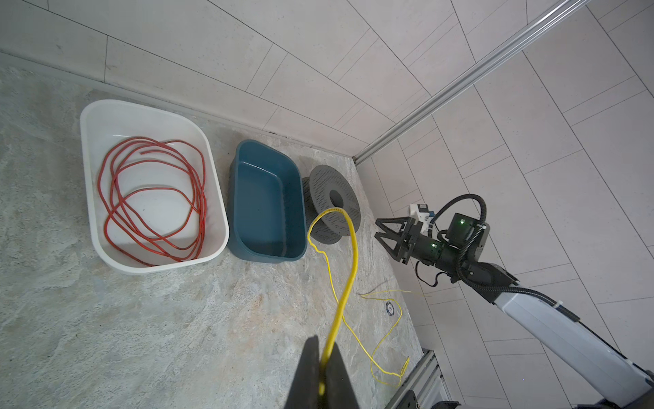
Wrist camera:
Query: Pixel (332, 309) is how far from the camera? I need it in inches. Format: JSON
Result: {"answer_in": 21.9}
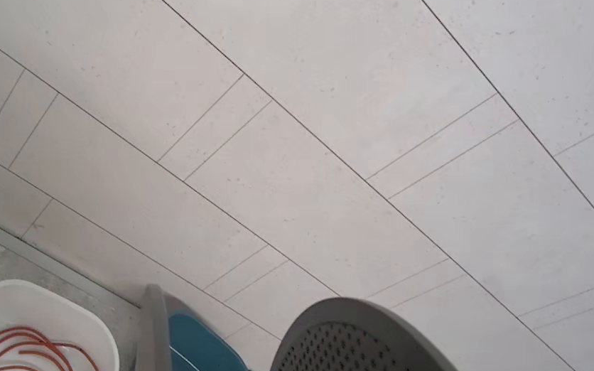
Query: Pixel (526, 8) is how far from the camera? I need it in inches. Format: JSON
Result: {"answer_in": 17.6}
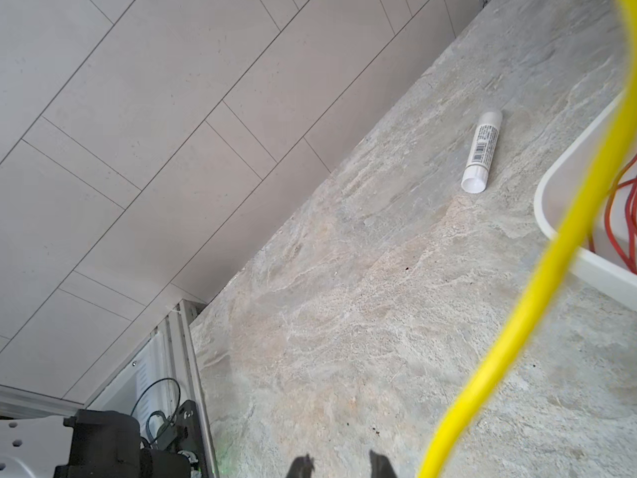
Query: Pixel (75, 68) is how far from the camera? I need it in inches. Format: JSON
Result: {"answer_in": 18.0}
